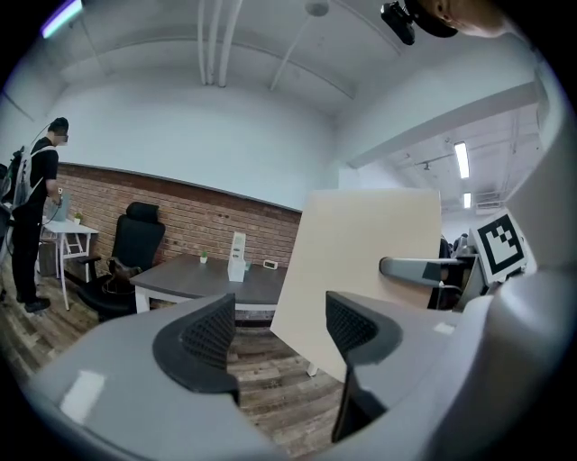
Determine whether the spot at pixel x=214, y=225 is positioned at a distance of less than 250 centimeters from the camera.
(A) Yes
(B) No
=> (A) Yes
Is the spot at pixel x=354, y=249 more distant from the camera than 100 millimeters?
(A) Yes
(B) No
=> (A) Yes
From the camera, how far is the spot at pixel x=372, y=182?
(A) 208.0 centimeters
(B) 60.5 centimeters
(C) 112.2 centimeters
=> (A) 208.0 centimeters
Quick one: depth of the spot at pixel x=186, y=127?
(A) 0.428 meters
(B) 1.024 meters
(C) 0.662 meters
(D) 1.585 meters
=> (B) 1.024 meters
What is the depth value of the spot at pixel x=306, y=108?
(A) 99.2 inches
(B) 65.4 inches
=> (B) 65.4 inches
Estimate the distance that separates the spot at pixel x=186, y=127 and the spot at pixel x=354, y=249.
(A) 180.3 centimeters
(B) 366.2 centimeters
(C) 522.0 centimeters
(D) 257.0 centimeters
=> (A) 180.3 centimeters
